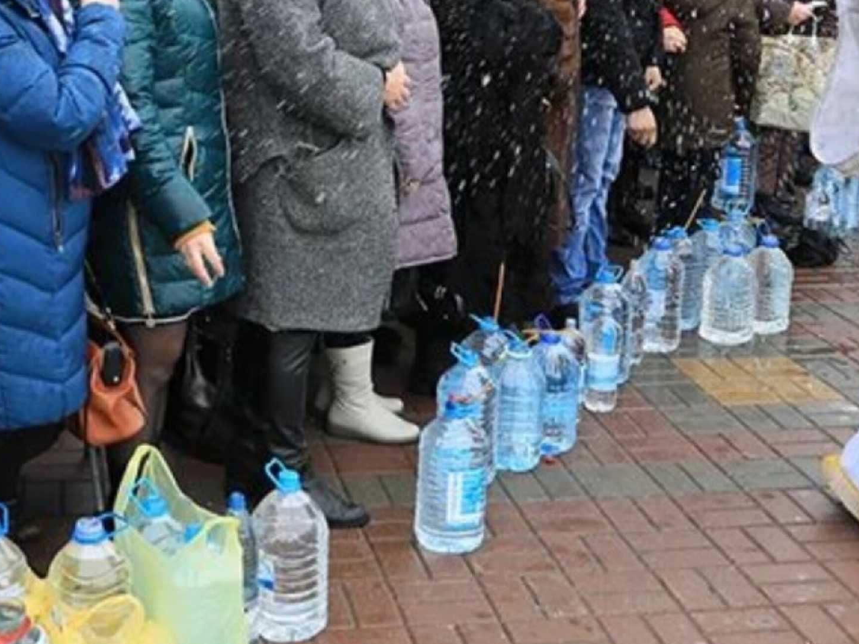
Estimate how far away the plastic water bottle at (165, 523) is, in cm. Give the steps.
Endpoints: (134, 490), (190, 541)
Physical span ≈ 17.8 cm
Span in pixels = √((190 - 134)² + (541 - 490)²) = 76 px
Focal length ≈ 1560 px
Distance from the camera = focal length · physical span / span in pixels = 1560 · 17.8 / 76 = 365.4 cm
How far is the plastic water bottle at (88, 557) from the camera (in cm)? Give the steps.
Endpoints: (75, 521), (102, 601)
Physical span ≈ 19.0 cm
Span in pixels = √((102 - 75)² + (601 - 521)²) = 84 px
Distance from the camera = focal length · physical span / span in pixels = 1560 · 19.0 / 84 = 352.9 cm
